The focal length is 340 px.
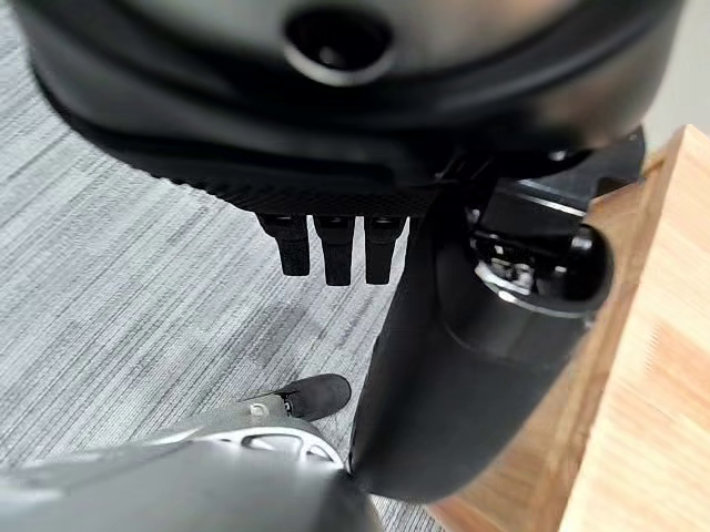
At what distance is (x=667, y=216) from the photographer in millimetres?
272

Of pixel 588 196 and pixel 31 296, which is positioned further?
pixel 31 296

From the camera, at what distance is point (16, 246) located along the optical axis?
0.56 metres

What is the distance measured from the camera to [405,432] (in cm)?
9.4

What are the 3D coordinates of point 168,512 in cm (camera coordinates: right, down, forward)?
(-5.8, 6.7, 9.7)

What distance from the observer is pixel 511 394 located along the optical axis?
3.01 inches

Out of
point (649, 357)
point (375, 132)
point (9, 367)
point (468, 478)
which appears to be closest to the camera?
point (375, 132)

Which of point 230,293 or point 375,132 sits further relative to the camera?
point 230,293

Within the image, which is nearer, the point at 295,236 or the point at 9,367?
the point at 295,236

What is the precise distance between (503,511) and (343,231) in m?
0.25

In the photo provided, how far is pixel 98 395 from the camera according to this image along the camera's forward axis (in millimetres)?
520

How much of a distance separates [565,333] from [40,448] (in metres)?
0.72

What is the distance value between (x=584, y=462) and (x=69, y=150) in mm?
852

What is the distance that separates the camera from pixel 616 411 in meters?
0.22

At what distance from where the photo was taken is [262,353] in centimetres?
57.1

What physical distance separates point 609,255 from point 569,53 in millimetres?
40

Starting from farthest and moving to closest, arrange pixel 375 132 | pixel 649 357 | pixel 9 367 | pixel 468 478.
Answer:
pixel 9 367 > pixel 649 357 > pixel 468 478 > pixel 375 132

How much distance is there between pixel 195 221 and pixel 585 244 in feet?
2.12

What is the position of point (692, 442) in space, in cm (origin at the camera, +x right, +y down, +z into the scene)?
(21.5, 11.0, 22.2)

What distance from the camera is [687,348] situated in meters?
0.24

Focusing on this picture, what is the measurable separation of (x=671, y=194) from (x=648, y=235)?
0.04m

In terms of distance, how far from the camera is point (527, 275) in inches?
2.64

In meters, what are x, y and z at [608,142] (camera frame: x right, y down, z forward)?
(0.043, -0.025, 0.061)
